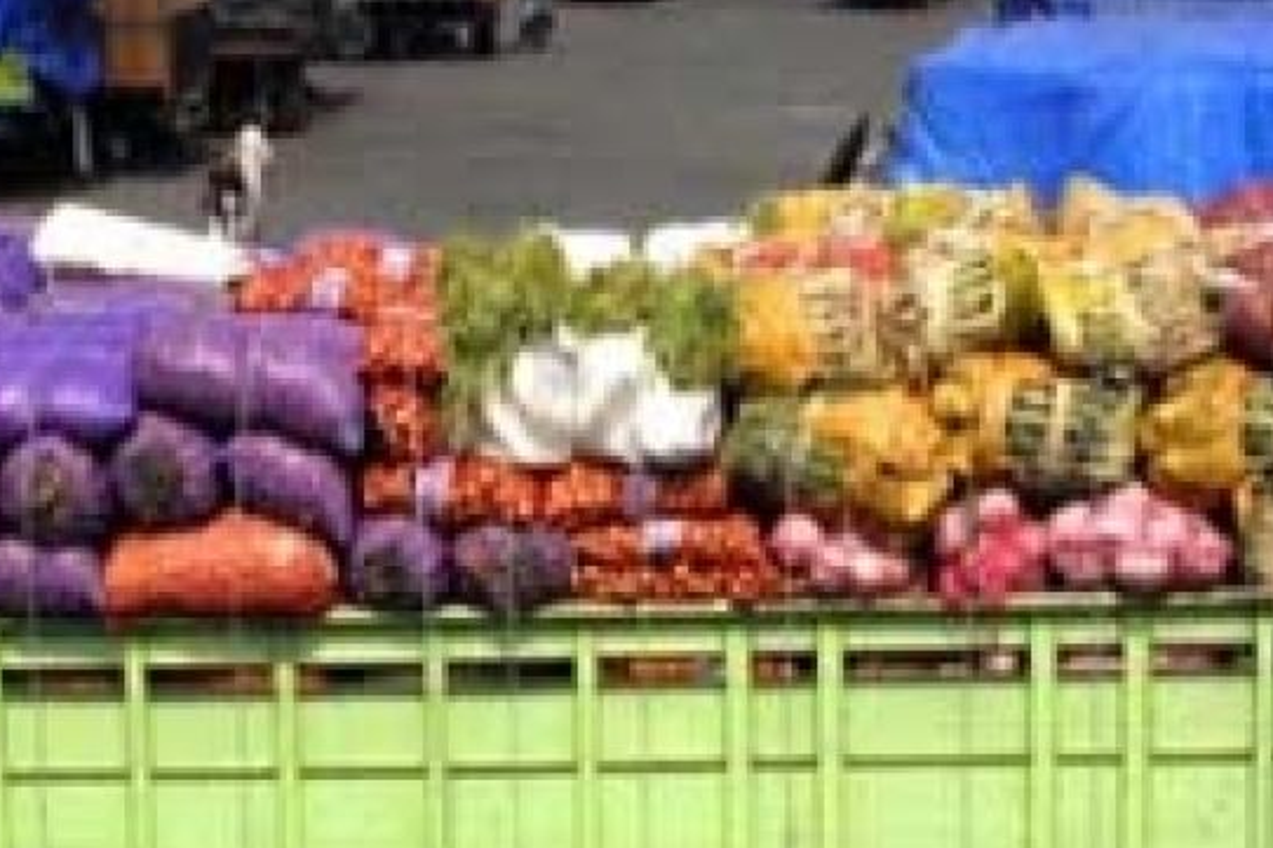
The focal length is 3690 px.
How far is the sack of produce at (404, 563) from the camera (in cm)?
1057.0
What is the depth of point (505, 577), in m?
10.539
